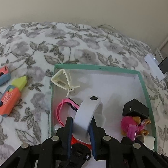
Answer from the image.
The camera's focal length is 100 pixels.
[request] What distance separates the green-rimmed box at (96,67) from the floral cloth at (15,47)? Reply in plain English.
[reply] The floral cloth at (15,47) lies at a distance from the green-rimmed box at (96,67) of about 10.6 in.
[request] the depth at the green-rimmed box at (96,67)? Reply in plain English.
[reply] The green-rimmed box at (96,67) lies at roughly 9.2 in from the camera.
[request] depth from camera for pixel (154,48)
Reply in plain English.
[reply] The image puts pixel (154,48) at a depth of 18.5 in.
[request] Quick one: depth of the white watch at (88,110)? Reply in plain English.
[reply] The distance between the camera and the white watch at (88,110) comes out to 4.2 in.
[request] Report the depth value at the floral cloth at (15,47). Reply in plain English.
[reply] Looking through the camera, the floral cloth at (15,47) is about 10.1 in away.
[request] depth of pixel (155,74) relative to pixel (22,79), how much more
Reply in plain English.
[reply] Relative to pixel (22,79), pixel (155,74) is further back by 5.1 in.
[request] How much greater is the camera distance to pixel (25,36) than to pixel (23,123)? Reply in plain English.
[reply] The additional distance from the camera to pixel (25,36), beyond pixel (23,123), is 5.0 in.
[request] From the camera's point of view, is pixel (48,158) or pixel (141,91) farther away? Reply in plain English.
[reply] Out of pixel (141,91) and pixel (48,158), the one further from the camera is pixel (141,91).
